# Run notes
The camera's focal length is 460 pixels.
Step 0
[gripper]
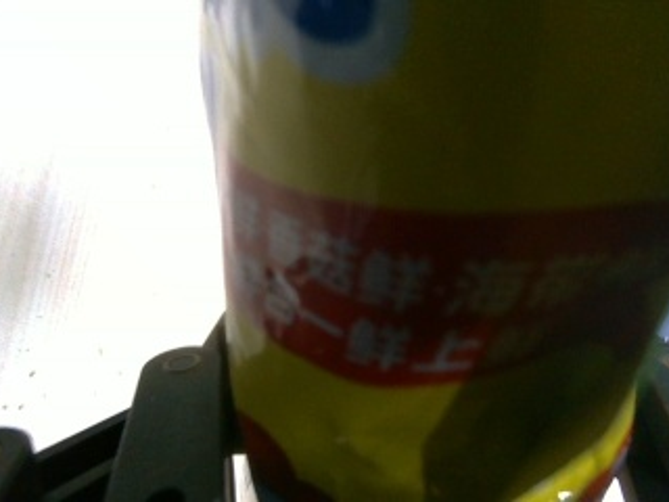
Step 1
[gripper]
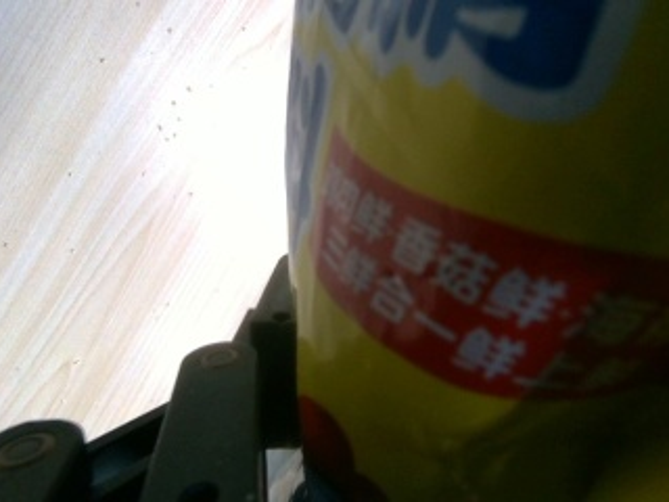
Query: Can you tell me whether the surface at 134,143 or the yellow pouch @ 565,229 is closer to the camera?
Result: It looks like the yellow pouch @ 565,229 is nearer.
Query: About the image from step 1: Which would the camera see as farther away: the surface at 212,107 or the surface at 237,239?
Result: It would be the surface at 237,239.
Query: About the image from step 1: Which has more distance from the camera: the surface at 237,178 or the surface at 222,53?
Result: That would be the surface at 237,178.
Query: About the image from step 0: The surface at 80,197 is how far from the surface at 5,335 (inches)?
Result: roughly 2.3 in
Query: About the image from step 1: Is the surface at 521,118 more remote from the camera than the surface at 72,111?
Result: Nope
